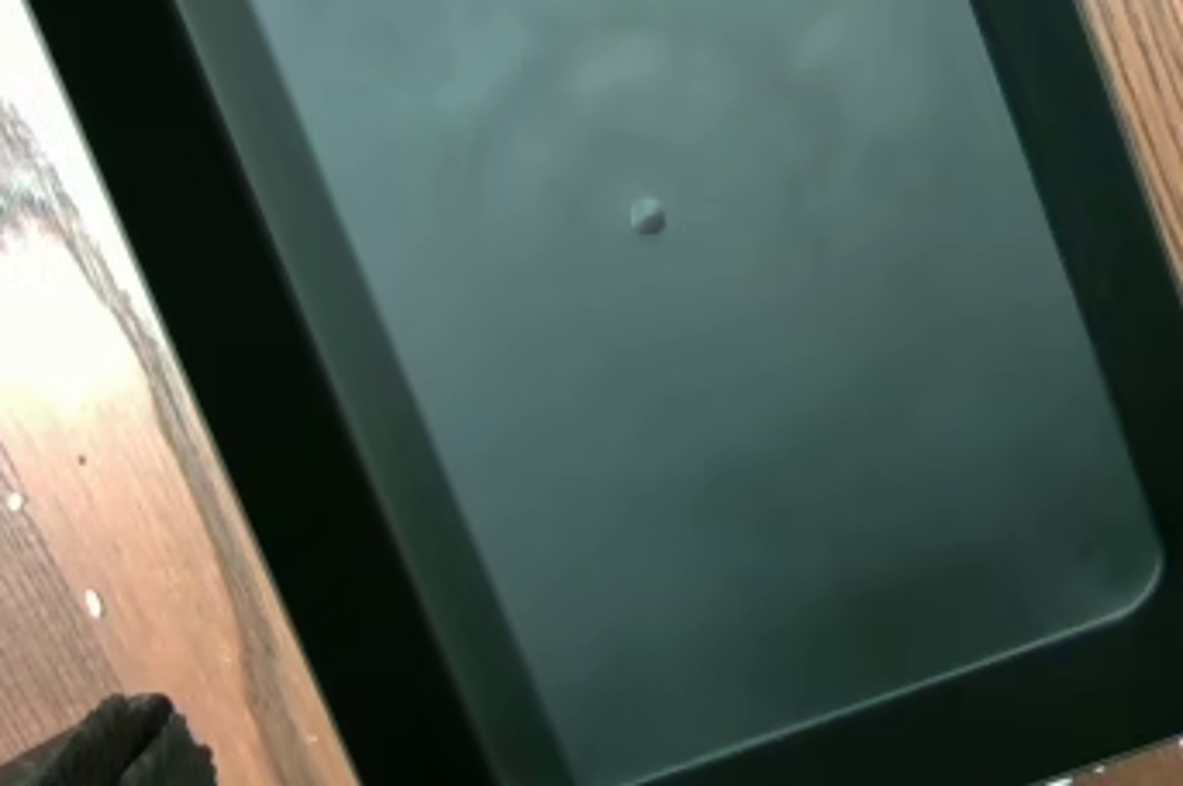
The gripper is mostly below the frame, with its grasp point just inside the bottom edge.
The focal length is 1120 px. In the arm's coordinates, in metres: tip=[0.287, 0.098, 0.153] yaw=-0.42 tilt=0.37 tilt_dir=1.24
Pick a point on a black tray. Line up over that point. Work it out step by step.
Black tray: at (570, 36)
Spot straight below the gripper: (763, 446)
Gap right in the image ≈ -0.045 m
Gap up in the image ≈ 0.093 m
Image right, in the arm's axes = (cos(yaw), sin(yaw)) = (cos(-0.42), sin(-0.42)) = (0.913, -0.408)
Image up, in the arm's axes = (-sin(yaw), cos(yaw)) = (0.408, 0.913)
Move = gap right · image right + gap up · image up = -0.045 · (0.913, -0.408) + 0.093 · (0.408, 0.913) = (-0.003, 0.103) m
Target = tip + move = (0.287, 0.098) + (-0.003, 0.103) = (0.284, 0.201) m
Distance to move = √((-0.003)² + 0.103²) = 0.103 m
Lined up already (within 0.02 m)? 0.103 ≥ 0.02, so no
